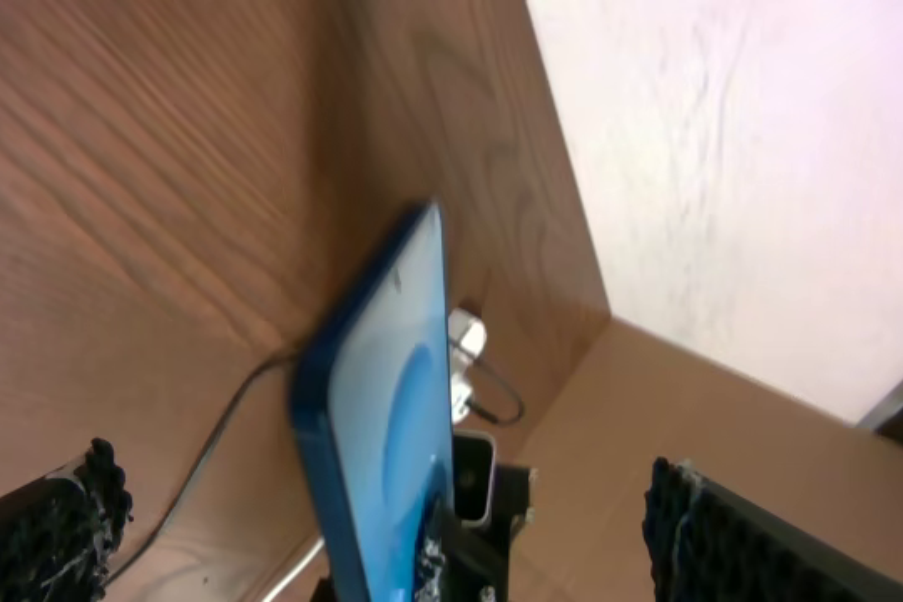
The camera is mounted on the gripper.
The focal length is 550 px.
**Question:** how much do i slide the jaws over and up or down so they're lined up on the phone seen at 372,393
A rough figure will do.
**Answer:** 0 cm left; 1 cm up.

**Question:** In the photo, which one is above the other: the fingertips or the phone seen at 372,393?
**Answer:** The phone seen at 372,393.

